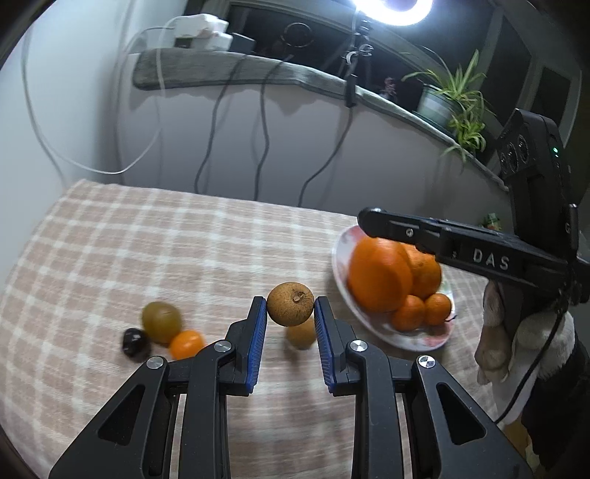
Which of the greenish fruit at (161, 321) and the potted plant at (447, 99) is at the front, depth-wise? Answer in JSON. Answer: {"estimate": "greenish fruit"}
Can you tell me whether the checked tablecloth at (147, 235) or the small round brown fruit at (291, 302) is closer to the camera? Answer in JSON. Answer: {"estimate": "small round brown fruit"}
What distance separates the small orange fruit at (186, 343) from the camera? [millimetres] Answer in JSON. Answer: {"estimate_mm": 138}
